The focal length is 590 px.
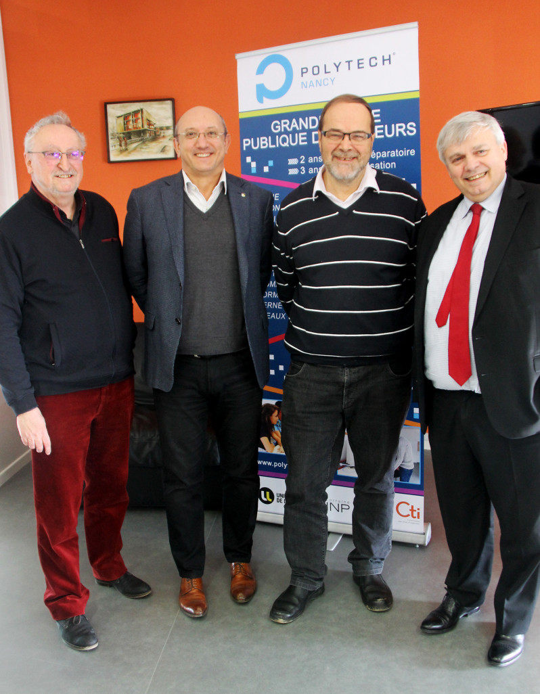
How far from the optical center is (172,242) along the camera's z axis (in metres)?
2.17

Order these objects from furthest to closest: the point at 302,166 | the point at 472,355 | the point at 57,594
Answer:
the point at 302,166, the point at 57,594, the point at 472,355

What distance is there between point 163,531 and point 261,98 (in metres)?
2.21

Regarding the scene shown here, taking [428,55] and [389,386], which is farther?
[428,55]

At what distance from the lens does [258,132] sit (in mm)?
2801

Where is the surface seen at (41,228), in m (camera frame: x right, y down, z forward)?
(-0.78, -0.40, 2.03)

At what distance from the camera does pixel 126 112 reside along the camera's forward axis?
4121mm

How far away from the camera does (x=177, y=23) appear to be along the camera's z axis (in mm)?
3994

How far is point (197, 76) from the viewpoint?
4.03 metres

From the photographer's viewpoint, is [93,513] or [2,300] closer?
[2,300]

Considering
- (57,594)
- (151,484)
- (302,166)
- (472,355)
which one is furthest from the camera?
(151,484)

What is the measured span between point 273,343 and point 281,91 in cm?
118

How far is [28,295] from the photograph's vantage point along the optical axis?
6.64ft

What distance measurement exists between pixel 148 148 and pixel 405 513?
9.69 feet

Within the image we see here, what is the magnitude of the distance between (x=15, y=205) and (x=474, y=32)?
2854 mm

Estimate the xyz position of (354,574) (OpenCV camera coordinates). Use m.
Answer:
(0.36, 0.96, 2.50)

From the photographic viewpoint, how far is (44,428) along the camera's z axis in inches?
79.5

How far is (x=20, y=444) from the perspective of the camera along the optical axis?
4012 mm

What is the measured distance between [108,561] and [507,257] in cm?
199

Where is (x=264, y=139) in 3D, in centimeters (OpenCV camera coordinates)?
(-3, -98, 279)

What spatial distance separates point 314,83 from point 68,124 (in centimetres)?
114

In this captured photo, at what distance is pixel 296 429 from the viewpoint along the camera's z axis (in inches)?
90.0

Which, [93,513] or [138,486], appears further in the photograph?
[138,486]
